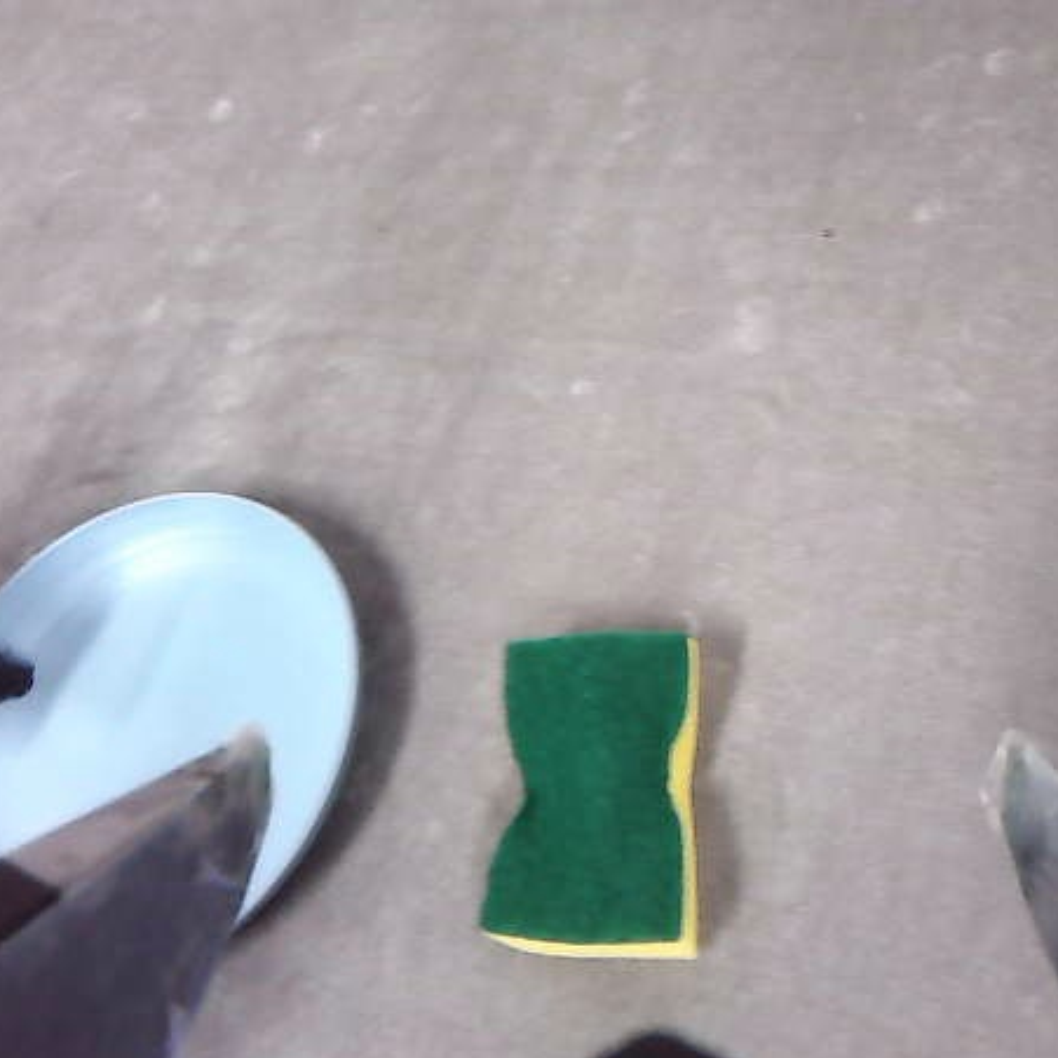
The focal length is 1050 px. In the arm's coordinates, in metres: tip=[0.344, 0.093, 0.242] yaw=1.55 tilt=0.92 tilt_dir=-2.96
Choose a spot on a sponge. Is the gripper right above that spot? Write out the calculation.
Sponge: at (592, 866)
Where the gripper would land: (818, 1008)
Gap right in the image ≈ -0.062 m
Gap up in the image ≈ 0.037 m
Image right, in the arm's axes = (cos(yaw), sin(yaw)) = (cos(1.55), sin(1.55)) = (0.021, 1.000)
Image up, in the arm's axes = (-sin(yaw), cos(yaw)) = (-1.000, 0.021)
Move = gap right · image right + gap up · image up = -0.062 · (0.021, 1.000) + 0.037 · (-1.000, 0.021) = (-0.038, -0.061) m
Goal = tip + move = (0.344, 0.093) + (-0.038, -0.061) = (0.306, 0.032) m
Length of the move = √((-0.038)² + (-0.061)²) = 0.072 m
Lined up (within 0.02 m)? 0.072 ≥ 0.02, so no
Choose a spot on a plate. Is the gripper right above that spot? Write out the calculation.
Plate: at (186, 620)
Where the gripper would land: (818, 1008)
Gap right in the image ≈ -0.249 m
Gap up in the image ≈ 0.156 m
Image right, in the arm's axes = (cos(yaw), sin(yaw)) = (cos(1.55), sin(1.55)) = (0.021, 1.000)
Image up, in the arm's axes = (-sin(yaw), cos(yaw)) = (-1.000, 0.021)
Move = gap right · image right + gap up · image up = -0.249 · (0.021, 1.000) + 0.156 · (-1.000, 0.021) = (-0.161, -0.246) m
Goal = tip + move = (0.344, 0.093) + (-0.161, -0.246) = (0.183, -0.153) m
Length of the move = √((-0.161)² + (-0.246)²) = 0.294 m
Lined up (within 0.02 m)? 0.294 ≥ 0.02, so no
